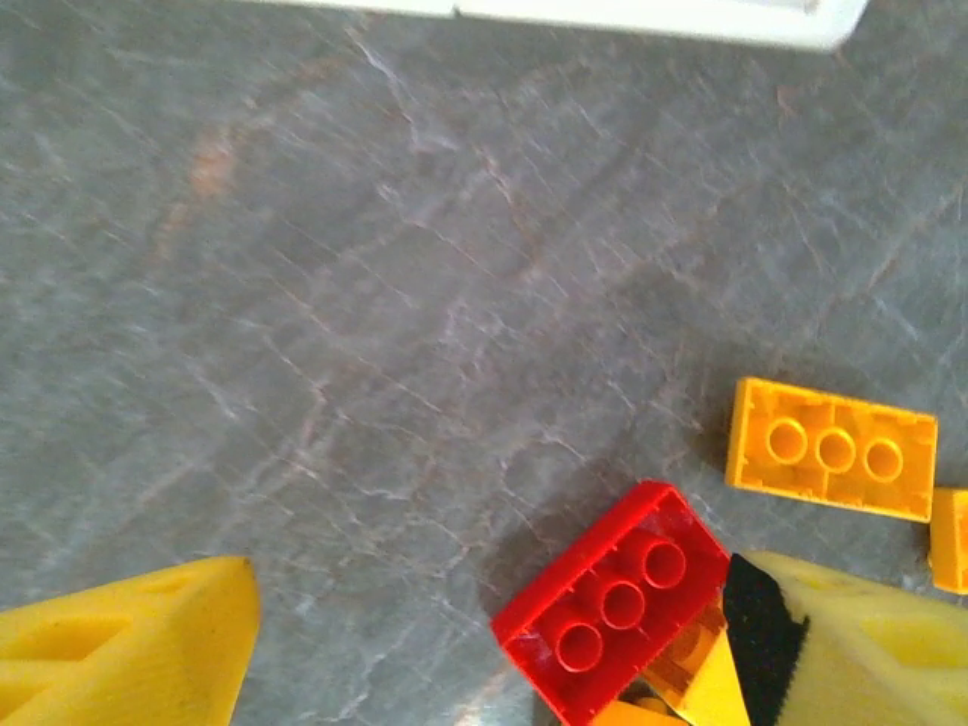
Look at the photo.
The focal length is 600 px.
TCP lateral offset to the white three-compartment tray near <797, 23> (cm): 9.2 right
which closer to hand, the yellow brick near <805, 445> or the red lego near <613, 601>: red lego
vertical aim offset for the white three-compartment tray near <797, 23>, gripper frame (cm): 8.7 up
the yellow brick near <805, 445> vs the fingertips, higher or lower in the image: higher
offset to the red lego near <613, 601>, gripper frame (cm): 3.6 right, 5.9 down, 5.1 forward
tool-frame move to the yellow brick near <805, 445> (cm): 9.4 right, 2.5 down, 7.7 forward
